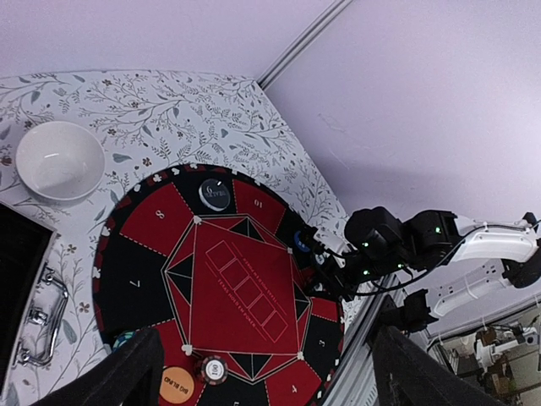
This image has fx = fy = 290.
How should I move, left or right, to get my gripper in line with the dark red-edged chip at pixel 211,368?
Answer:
Left
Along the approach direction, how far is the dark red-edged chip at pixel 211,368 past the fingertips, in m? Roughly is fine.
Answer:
0.13 metres
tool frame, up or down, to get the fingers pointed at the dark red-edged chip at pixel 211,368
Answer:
Down
